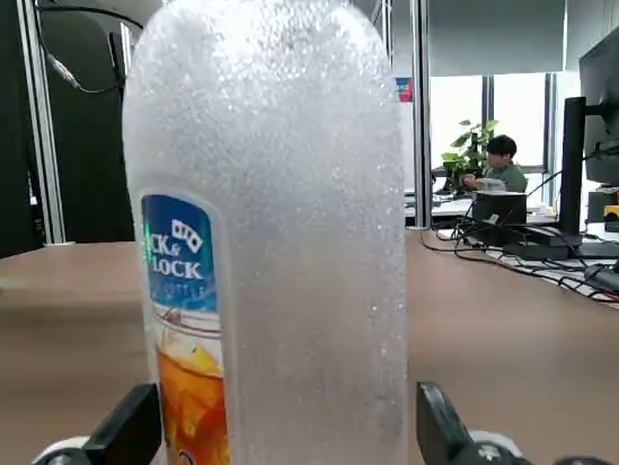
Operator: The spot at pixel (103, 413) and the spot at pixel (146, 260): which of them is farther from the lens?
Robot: the spot at pixel (103, 413)
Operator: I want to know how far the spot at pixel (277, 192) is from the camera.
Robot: 11.3 cm
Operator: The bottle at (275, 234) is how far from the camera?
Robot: 11.4 cm
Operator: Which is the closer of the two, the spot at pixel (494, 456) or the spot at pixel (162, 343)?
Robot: the spot at pixel (494, 456)
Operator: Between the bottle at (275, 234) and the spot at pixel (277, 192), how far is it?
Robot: 1.1 cm
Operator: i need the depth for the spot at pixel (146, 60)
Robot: 12.0 cm
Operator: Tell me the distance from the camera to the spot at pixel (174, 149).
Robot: 11.5 cm
